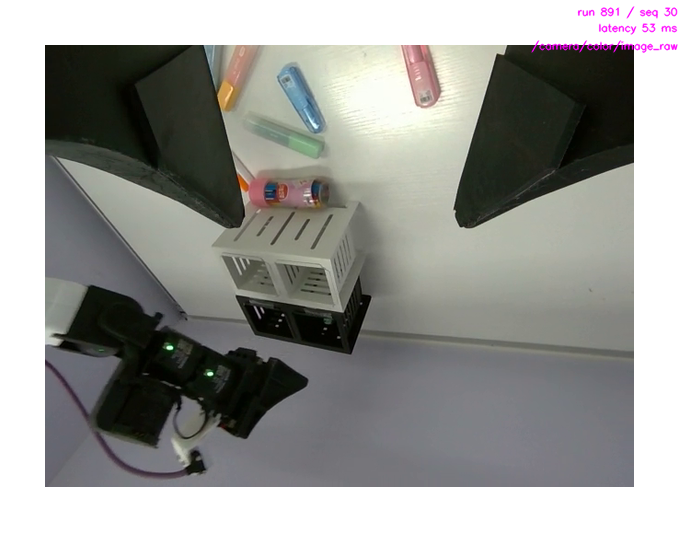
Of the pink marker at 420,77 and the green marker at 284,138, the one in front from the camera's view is the pink marker.
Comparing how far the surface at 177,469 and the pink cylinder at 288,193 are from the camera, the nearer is the pink cylinder at 288,193.
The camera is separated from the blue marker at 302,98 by 44.6cm.
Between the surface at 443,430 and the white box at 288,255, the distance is 40.9cm.
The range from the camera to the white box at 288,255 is 47.4cm.
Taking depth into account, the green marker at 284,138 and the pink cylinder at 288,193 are 7.6cm apart.
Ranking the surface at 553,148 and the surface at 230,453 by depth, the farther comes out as the surface at 230,453.
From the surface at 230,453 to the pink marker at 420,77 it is 71.9cm.
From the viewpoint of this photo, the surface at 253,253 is 49.5cm away.
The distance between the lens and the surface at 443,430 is 61.1cm.
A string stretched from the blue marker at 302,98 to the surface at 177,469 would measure 72.2cm.
